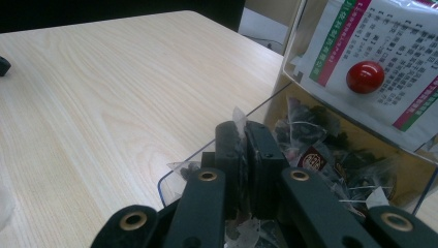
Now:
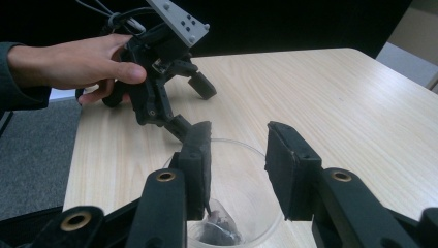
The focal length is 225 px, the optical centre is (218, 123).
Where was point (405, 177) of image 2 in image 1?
[205, 105]
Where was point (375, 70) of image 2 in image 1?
[205, 27]
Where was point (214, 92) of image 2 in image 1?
[8, 65]
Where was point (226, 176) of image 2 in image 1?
[12, 146]
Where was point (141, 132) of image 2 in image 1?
out of view
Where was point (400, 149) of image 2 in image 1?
[207, 85]
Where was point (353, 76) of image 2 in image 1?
[183, 34]
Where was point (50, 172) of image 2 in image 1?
out of view
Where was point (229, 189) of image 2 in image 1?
[13, 157]
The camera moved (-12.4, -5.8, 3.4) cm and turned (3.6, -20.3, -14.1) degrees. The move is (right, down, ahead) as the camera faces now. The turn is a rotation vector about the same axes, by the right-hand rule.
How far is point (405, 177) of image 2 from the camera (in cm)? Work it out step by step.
Match in image 1: (205, 105)
Lens distortion: small
With the camera's turn undone = (205, 105) rotated by (-3.6, 20.3, 14.1) degrees = (289, 126)
Parallax in x = 289 − 405 = -116 px
Pixels from centre = 289 − 218 = 71 px
Depth = (focal length × move right − pixels from centre × move ahead) / parallax = (225 × (-12.4) − 71 × 3.4) / (-116) = (-2790 − 241.4) / (-116) = -3031.4 / (-116) = 26.1 cm
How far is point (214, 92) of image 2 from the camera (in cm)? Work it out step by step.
Match in image 1: (8, 65)
Lens distortion: small
With the camera's turn undone = (8, 65) rotated by (-3.6, 20.3, 14.1) degrees = (139, 59)
Parallax in x = 139 − 214 = -75 px
Pixels from centre = 139 − 218 = -79 px
Depth = (focal length × move right − pixels from centre × move ahead) / parallax = (225 × (-12.4) − (-79) × 3.4) / (-75) = (-2790 − (-268.6)) / (-75) = -2521.4 / (-75) = 33.6 cm
